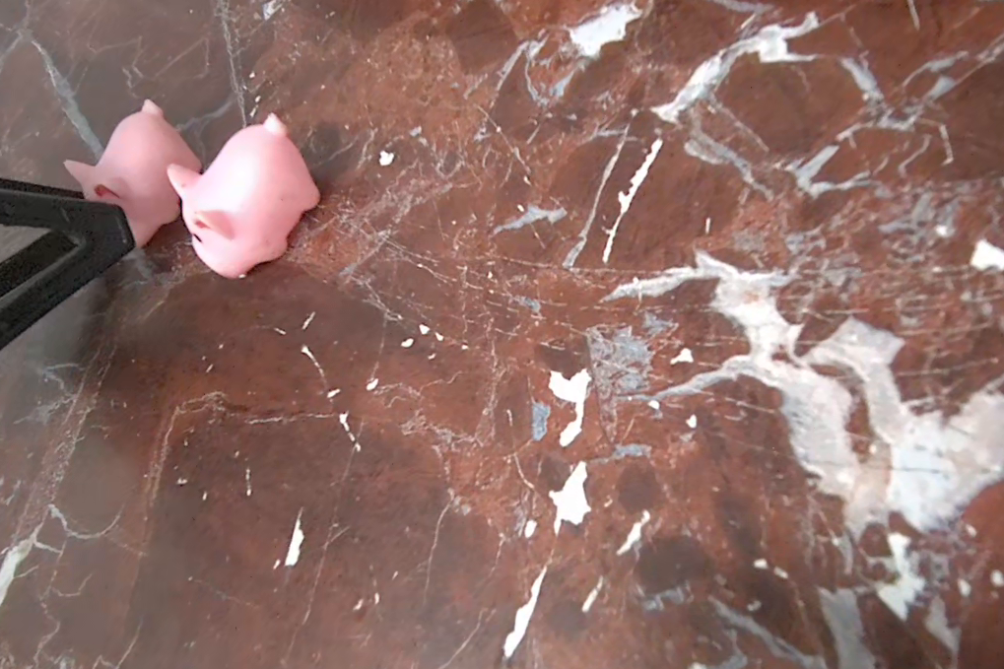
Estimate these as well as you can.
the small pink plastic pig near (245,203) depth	206 mm
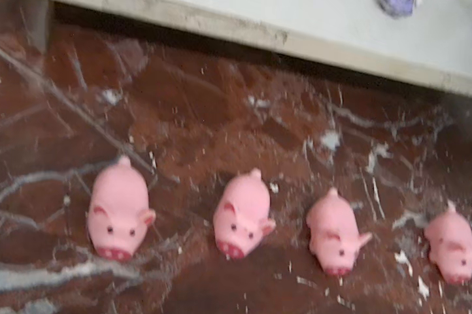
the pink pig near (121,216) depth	224 mm
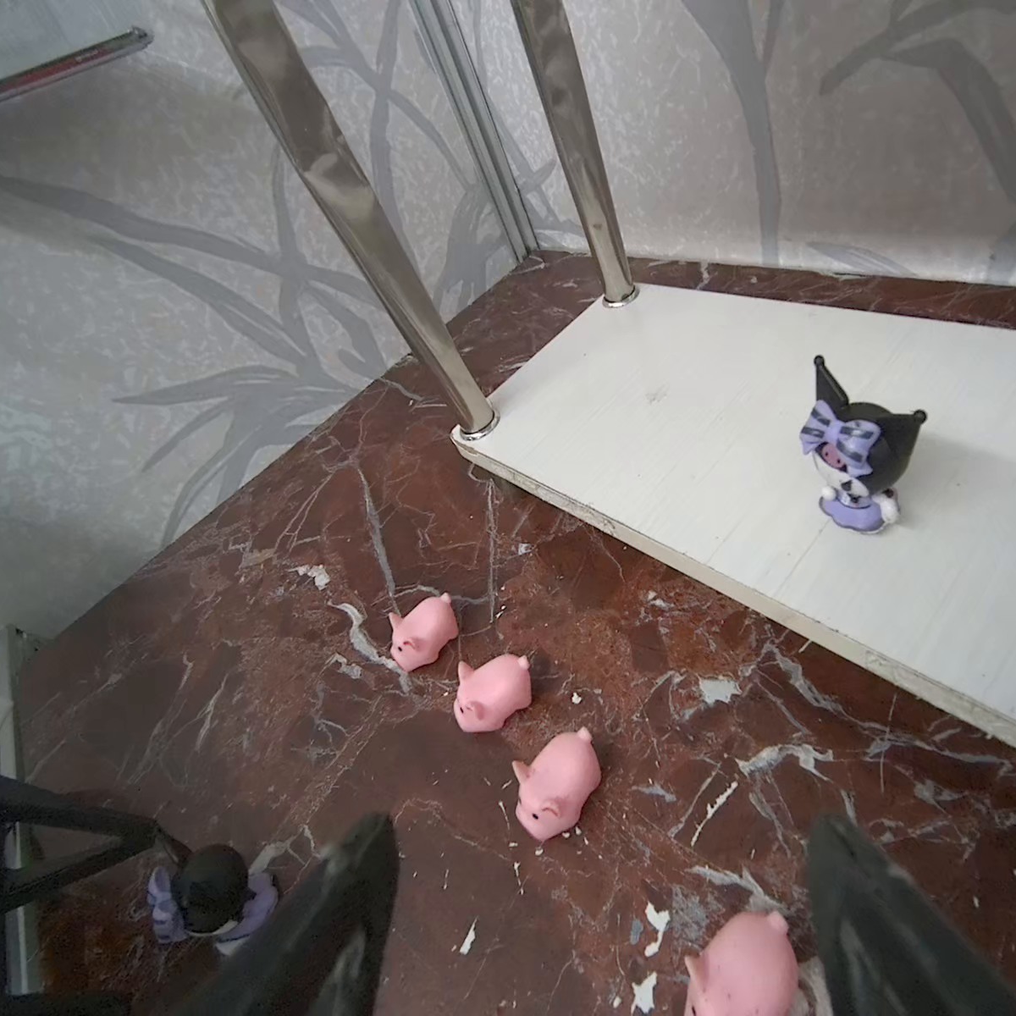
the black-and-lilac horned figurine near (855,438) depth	217 mm
